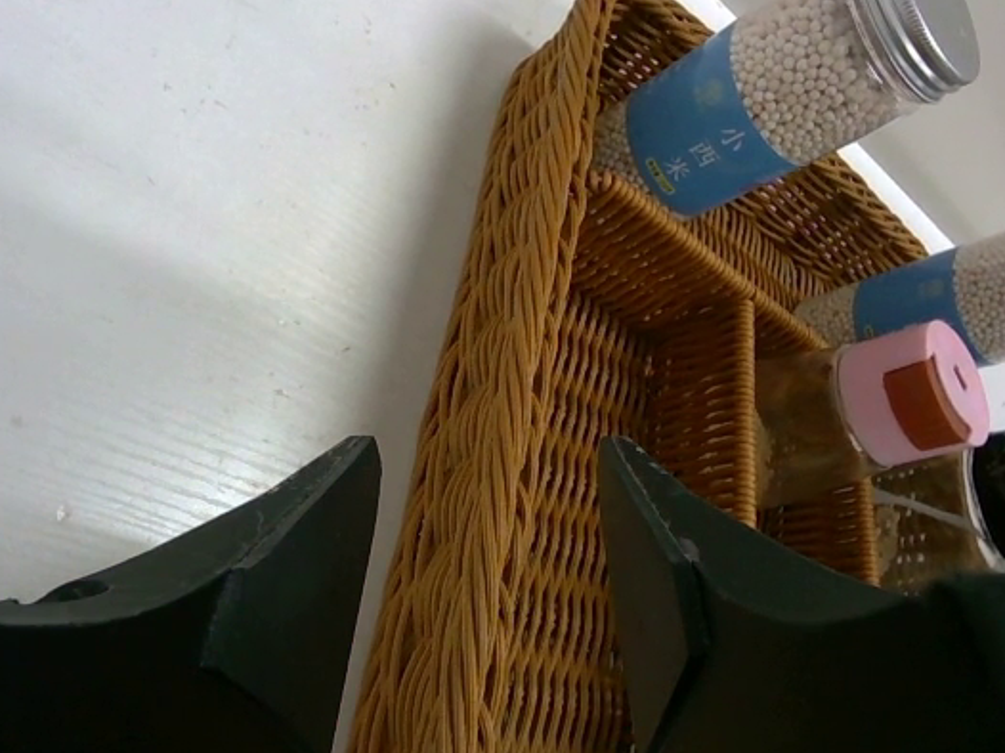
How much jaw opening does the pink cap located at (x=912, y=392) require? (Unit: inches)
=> 2.1 inches
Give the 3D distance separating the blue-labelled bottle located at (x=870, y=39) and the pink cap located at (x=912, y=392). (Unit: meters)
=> 0.115 meters
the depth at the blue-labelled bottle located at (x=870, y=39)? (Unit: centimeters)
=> 22.6 centimeters
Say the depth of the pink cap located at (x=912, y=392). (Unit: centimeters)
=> 25.3 centimeters
